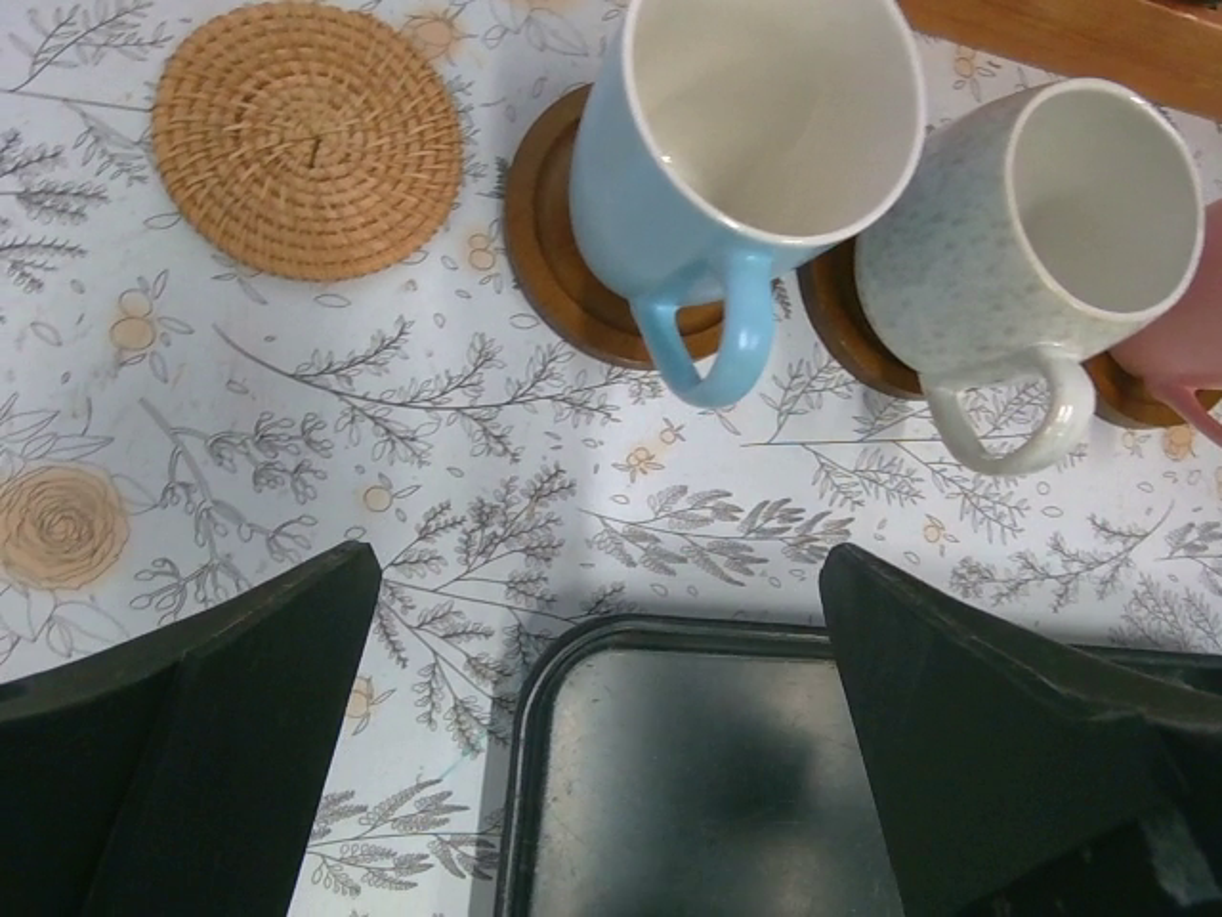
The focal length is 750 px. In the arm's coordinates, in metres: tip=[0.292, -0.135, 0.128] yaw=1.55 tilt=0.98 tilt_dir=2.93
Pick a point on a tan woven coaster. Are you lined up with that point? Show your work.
Tan woven coaster: pixel (306, 138)
Where the gripper would land if lowered vertically: (508, 544)
Error right in the image ≈ -0.072 m
Error up in the image ≈ 0.137 m
Image right, in the arm's axes = (cos(yaw), sin(yaw)) = (cos(1.55), sin(1.55)) = (0.021, 1.000)
Image up, in the arm's axes = (-sin(yaw), cos(yaw)) = (-1.000, 0.021)
Move = error right × image right + error up × image up = -0.072 × (0.021, 1.000) + 0.137 × (-1.000, 0.021) = (-0.139, -0.069) m
Goal = tip + move = (0.292, -0.135) + (-0.139, -0.069) = (0.153, -0.204) m
Distance to move = √((-0.139)² + (-0.069)²) = 0.155 m
Lined up (within 0.02 m)? 0.155 ≥ 0.02, so no
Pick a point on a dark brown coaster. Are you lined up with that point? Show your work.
Dark brown coaster: pixel (545, 249)
Where the gripper would land if lowered vertically: (508, 544)
Error right in the image ≈ 0.010 m
Error up in the image ≈ 0.104 m
Image right, in the arm's axes = (cos(yaw), sin(yaw)) = (cos(1.55), sin(1.55)) = (0.021, 1.000)
Image up, in the arm's axes = (-sin(yaw), cos(yaw)) = (-1.000, 0.021)
Move = error right × image right + error up × image up = 0.010 × (0.021, 1.000) + 0.104 × (-1.000, 0.021) = (-0.104, 0.012) m
Goal = tip + move = (0.292, -0.135) + (-0.104, 0.012) = (0.188, -0.123) m
Distance to move = √((-0.104)² + 0.012²) = 0.105 m
Lined up (within 0.02 m)? 0.105 ≥ 0.02, so no
